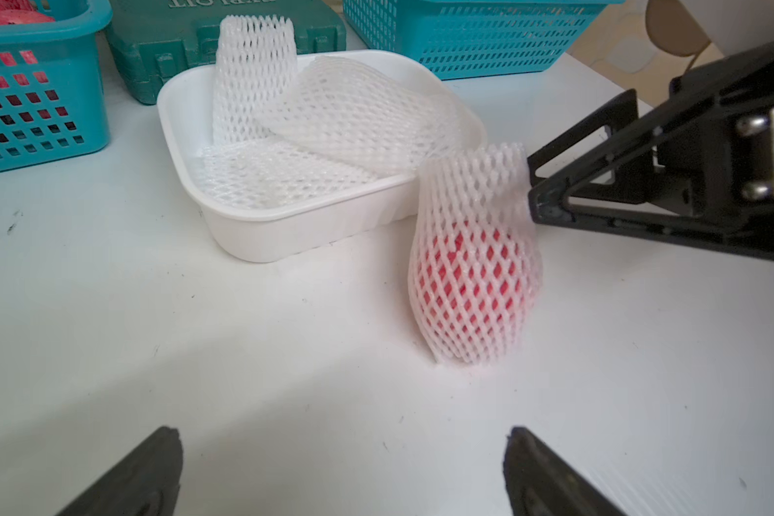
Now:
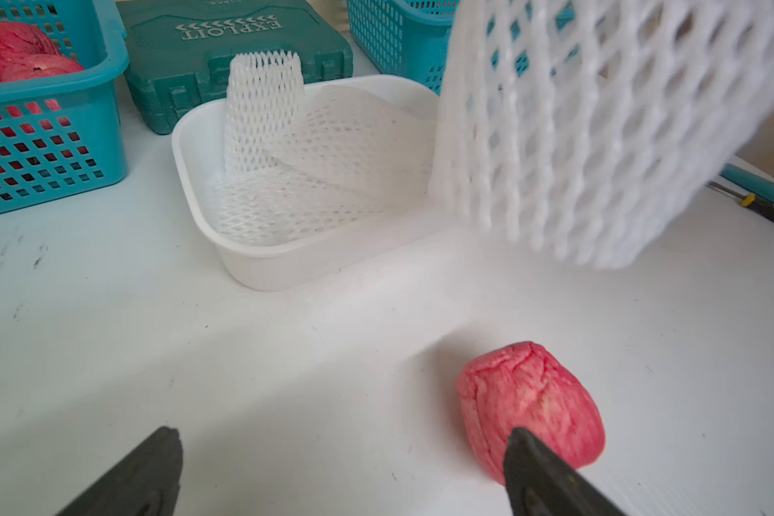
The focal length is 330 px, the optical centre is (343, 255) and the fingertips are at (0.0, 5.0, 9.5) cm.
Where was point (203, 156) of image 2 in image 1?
[190, 125]
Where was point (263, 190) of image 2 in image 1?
[253, 157]
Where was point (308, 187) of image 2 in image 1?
[300, 157]
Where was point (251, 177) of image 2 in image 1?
[240, 147]
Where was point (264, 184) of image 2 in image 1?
[255, 152]
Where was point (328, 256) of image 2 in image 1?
[321, 226]
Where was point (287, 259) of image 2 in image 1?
[279, 226]
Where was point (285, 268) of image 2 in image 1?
[276, 238]
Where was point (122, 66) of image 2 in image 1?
[105, 20]
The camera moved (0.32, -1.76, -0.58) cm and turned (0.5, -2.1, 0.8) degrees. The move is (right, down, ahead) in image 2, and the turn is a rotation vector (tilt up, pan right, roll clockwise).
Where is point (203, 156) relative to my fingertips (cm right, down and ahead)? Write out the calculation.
Match in image 1: (190, 125)
Lens distortion: small, but non-square pixels can throw off triangulation
Depth by eye: about 28.5 cm
Right of the camera: about -12.1 cm
Down from the camera: about -8.0 cm
Offset = (right, down, depth) - fingertips = (-12.1, -8.0, 28.5) - (0.0, 5.0, 9.5) = (-12.1, -13.0, 19.0) cm
Would closing now pinch that exact spot? no
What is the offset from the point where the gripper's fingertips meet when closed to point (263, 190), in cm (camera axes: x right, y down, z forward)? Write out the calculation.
Match in image 1: (253, 157)
Lens distortion: small, but non-square pixels can throw off triangulation
Depth by eye: about 28.8 cm
Right of the camera: about -7.0 cm
Down from the camera: about -5.4 cm
Offset = (right, down, depth) - fingertips = (-7.0, -5.4, 28.8) - (0.0, 5.0, 9.5) = (-7.0, -10.4, 19.3) cm
Would closing now pinch that exact spot? no
